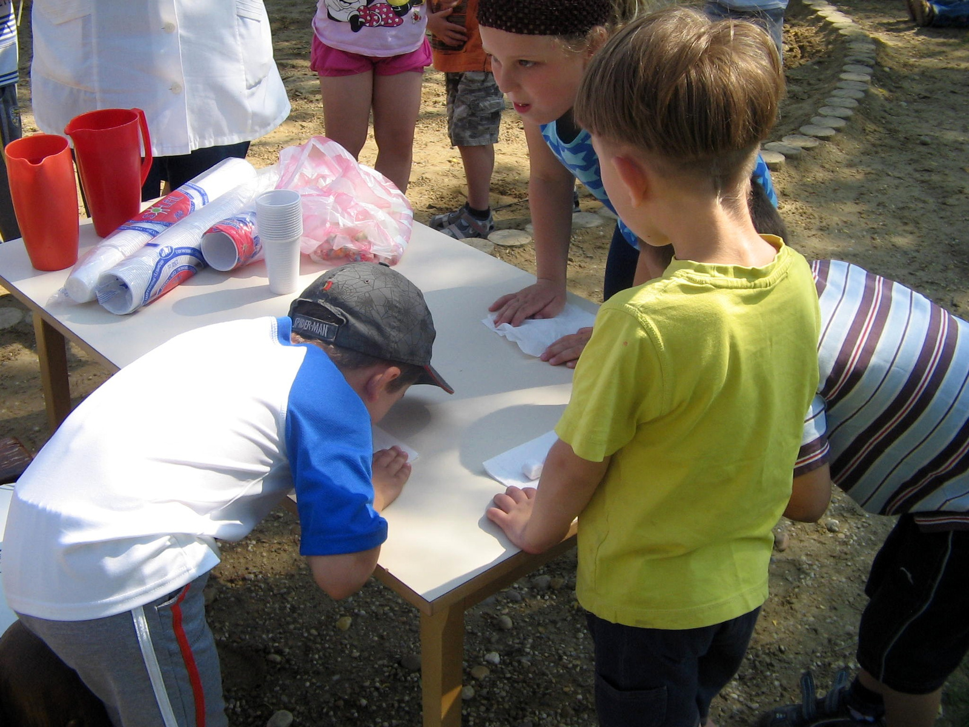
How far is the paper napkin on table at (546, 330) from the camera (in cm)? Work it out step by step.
Opposite edges: (486, 326), (595, 314)
Real span ≈ 23.6 cm
Span in the image = √((595 − 486)² + (326 − 314)²) = 110 px
Focal length ≈ 860 px
Distance = focal length × real span ÷ span in the image = 860 × 23.6 ÷ 110 = 184.5 cm
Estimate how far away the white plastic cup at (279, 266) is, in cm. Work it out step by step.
Opposite edges: (281, 241), (284, 294)
Real span ≈ 12.0 cm
Span in the image = √((284 − 281)² + (294 − 241)²) = 53 px
Distance = focal length × real span ÷ span in the image = 860 × 12.0 ÷ 53 = 194.7 cm
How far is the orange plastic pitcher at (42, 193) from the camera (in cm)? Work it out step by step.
Opposite edges: (36, 133), (56, 270)
Real span ≈ 31.1 cm
Span in the image = √((56 − 36)² + (270 − 133)²) = 138 px
Distance = focal length × real span ÷ span in the image = 860 × 31.1 ÷ 138 = 193.8 cm
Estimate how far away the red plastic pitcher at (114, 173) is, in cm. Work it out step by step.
Opposite edges: (99, 109), (132, 218)
Real span ≈ 27.5 cm
Span in the image = √((132 − 99)² + (218 − 109)²) = 114 px
Distance = focal length × real span ÷ span in the image = 860 × 27.5 ÷ 114 = 207.5 cm
